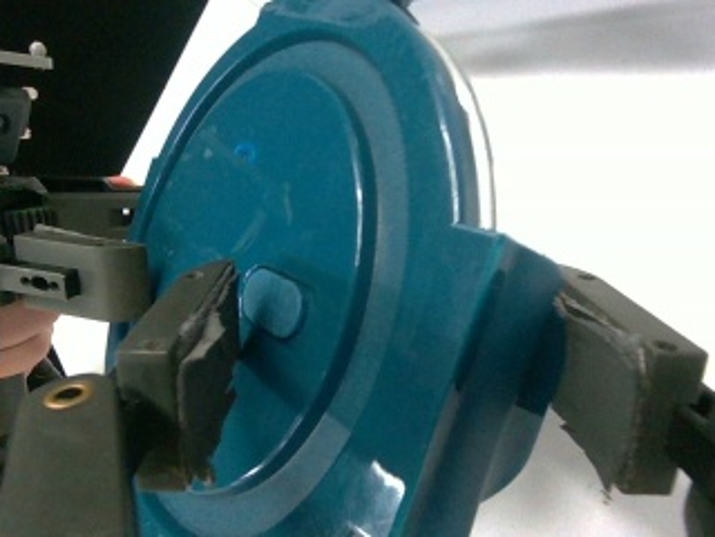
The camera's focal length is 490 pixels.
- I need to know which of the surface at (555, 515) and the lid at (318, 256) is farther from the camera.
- I'd go with the surface at (555, 515).
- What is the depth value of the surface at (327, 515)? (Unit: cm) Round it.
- About 8 centimeters.
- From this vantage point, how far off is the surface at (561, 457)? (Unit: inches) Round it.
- About 5 inches from the camera.
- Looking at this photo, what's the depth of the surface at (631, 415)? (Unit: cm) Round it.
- Around 7 centimeters.
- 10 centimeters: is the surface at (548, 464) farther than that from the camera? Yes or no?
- Yes.
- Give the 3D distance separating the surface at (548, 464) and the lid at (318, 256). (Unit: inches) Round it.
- It's about 3 inches.
